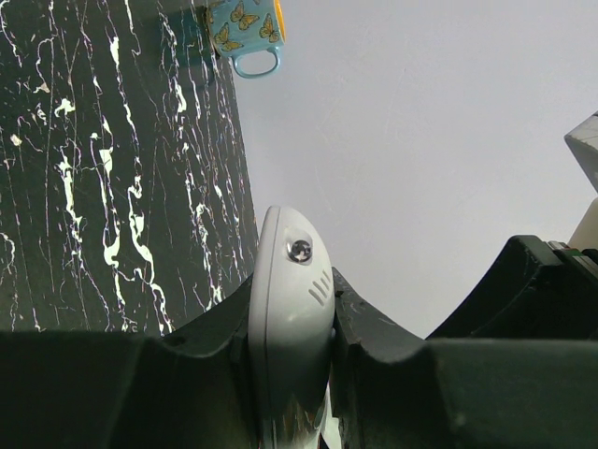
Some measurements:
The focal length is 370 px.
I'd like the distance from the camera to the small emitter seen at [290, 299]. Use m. 0.080m
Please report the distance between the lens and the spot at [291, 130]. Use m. 0.747m
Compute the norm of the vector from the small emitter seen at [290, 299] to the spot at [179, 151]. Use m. 0.387m
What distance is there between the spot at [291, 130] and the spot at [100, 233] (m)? 0.534m
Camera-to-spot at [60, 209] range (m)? 0.237m
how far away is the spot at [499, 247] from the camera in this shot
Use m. 0.719m
